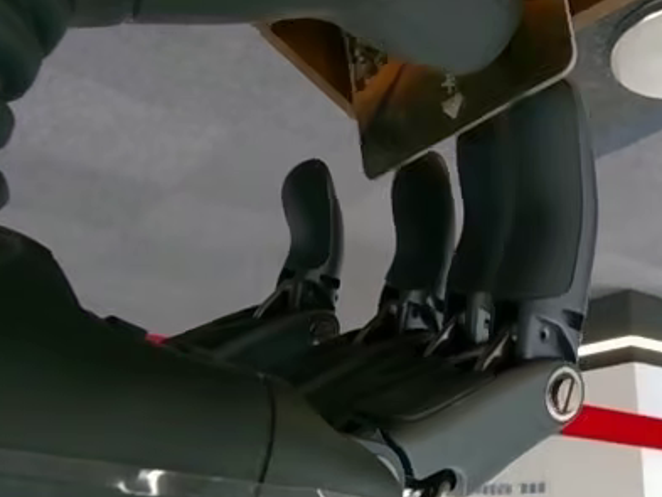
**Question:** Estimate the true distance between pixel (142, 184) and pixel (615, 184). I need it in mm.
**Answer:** 1217 mm.

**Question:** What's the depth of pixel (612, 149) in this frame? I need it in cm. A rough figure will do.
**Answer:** 156 cm.

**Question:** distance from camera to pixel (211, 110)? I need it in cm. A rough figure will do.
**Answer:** 163 cm.

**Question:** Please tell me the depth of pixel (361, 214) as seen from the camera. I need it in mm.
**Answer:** 1984 mm.

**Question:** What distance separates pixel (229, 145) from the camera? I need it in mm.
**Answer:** 1761 mm.

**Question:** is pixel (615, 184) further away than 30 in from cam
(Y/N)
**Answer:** Y.

